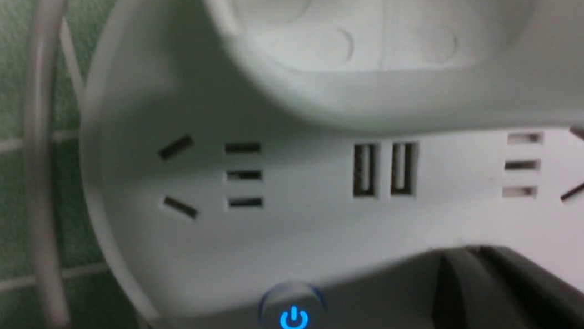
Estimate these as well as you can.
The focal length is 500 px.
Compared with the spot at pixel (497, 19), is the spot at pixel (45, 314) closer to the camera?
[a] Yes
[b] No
[b]
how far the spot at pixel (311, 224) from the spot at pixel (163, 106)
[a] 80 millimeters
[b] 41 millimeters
[b]
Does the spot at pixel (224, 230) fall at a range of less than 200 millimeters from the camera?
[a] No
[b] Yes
[b]
